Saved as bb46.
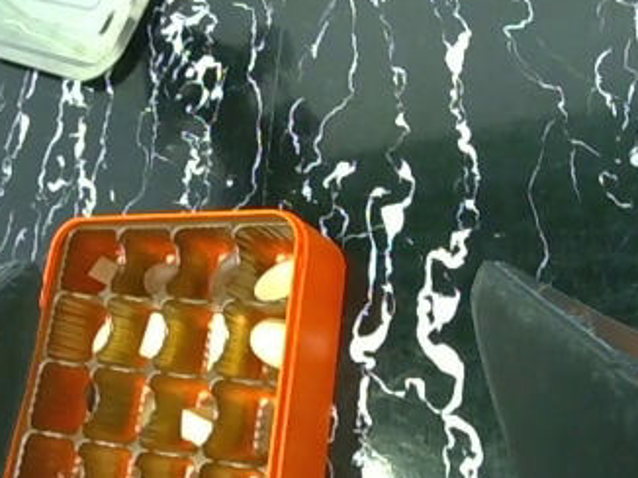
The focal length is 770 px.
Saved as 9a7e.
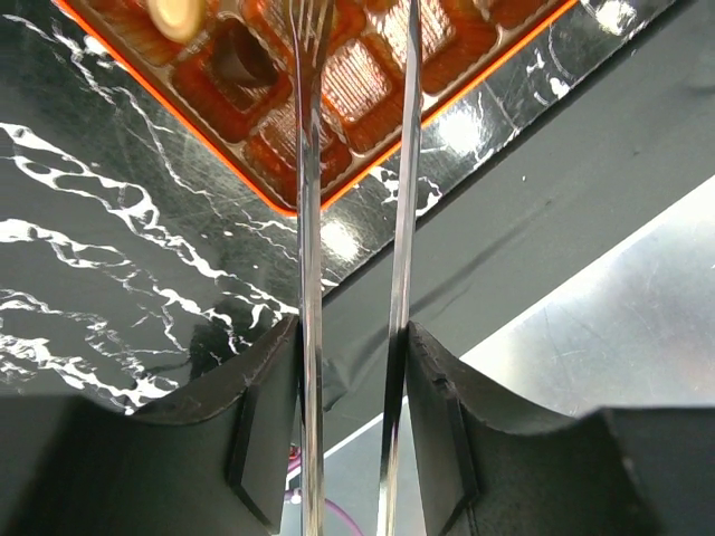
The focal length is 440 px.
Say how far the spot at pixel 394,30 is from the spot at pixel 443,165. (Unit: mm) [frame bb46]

Just about 104 millimeters.

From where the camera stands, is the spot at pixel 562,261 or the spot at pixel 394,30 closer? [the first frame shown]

That would be the spot at pixel 562,261.

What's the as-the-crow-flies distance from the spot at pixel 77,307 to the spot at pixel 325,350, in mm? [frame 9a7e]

Roughly 177 millimeters in a straight line.

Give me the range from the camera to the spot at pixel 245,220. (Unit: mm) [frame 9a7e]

It's about 279 millimeters away.

